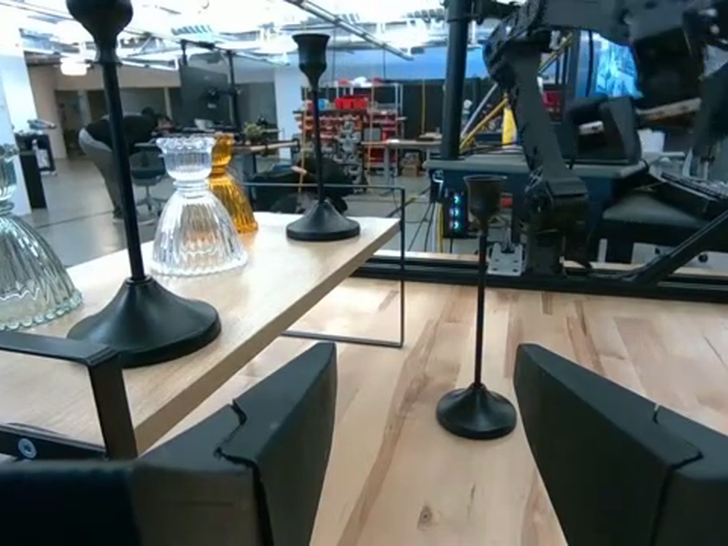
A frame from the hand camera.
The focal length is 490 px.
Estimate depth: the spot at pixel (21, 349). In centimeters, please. 17.9cm
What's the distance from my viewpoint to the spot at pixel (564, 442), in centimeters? 8.2cm
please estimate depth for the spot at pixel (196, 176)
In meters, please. 0.367m
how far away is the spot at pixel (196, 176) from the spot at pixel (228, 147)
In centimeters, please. 10.3cm
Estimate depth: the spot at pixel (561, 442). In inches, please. 3.3in
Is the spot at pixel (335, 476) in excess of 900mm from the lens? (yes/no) No
